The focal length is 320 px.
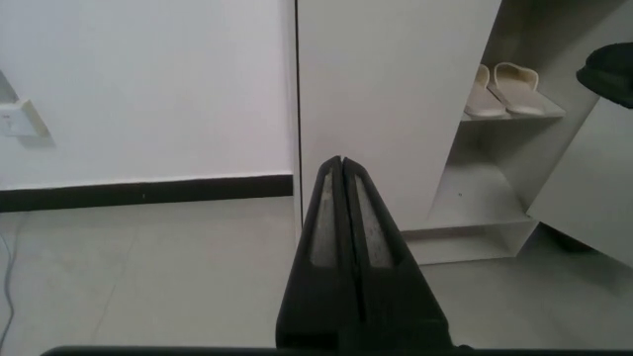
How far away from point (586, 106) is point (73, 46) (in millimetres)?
935

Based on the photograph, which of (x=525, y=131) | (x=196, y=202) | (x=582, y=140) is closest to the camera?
(x=582, y=140)

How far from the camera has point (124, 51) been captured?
2.095 feet

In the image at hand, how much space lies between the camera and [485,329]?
0.659 meters

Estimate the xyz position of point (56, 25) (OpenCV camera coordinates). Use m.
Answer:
(-0.478, -0.289, 0.599)

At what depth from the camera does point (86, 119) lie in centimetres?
72.1

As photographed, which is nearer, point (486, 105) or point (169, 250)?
point (486, 105)

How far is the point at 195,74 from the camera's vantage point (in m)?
0.680

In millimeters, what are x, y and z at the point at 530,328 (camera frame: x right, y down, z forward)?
(441, 302, 662)

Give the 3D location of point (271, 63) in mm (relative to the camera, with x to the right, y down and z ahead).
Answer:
(-92, -247, 681)

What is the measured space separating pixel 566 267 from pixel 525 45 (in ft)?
1.712

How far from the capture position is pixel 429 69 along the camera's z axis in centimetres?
43.0

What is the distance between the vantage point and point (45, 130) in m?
0.726

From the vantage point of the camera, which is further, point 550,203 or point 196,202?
point 196,202

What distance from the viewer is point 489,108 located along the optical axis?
22.07 inches

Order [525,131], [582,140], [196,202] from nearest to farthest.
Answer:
[582,140] < [525,131] < [196,202]

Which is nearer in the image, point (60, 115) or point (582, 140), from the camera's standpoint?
point (582, 140)

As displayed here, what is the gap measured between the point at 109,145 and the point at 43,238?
29.7 centimetres

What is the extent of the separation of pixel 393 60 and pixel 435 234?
0.501 meters

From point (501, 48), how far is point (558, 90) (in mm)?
163

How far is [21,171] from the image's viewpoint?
31.20 inches

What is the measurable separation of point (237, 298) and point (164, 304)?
0.501 feet

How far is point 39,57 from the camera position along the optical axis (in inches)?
24.89
